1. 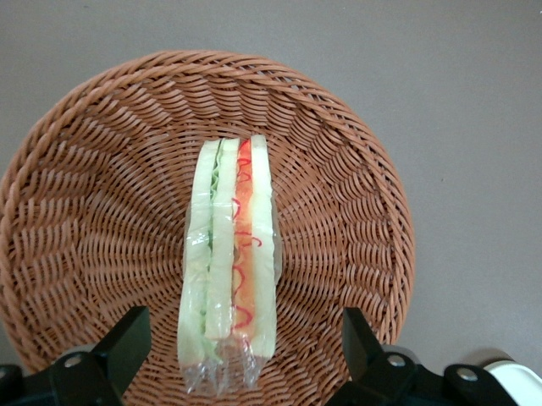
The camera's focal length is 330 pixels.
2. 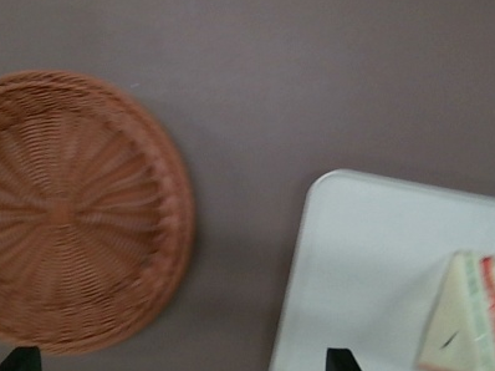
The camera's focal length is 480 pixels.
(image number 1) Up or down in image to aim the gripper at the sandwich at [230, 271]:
up
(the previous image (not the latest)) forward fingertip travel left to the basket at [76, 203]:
100 millimeters
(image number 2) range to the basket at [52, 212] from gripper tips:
412 millimeters
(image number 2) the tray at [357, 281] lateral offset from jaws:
right 163 millimeters
